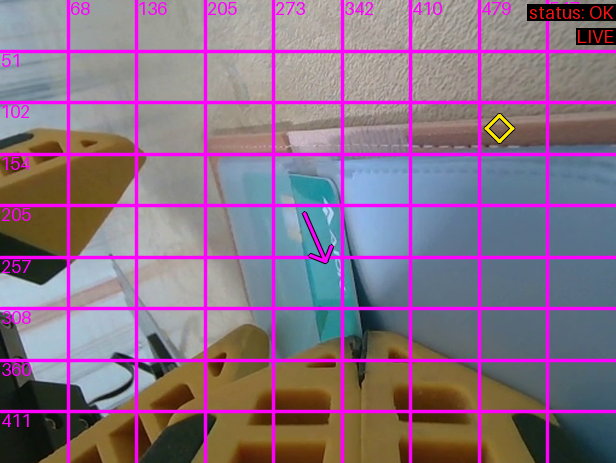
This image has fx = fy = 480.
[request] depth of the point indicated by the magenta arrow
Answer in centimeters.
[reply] 10.4 centimeters
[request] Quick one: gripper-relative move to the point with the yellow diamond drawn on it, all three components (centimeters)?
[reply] right 1.8 centimeters, then up 5.1 centimeters, then back 0.9 centimeters
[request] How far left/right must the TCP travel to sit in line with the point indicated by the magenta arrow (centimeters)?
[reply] left 0.9 centimeters
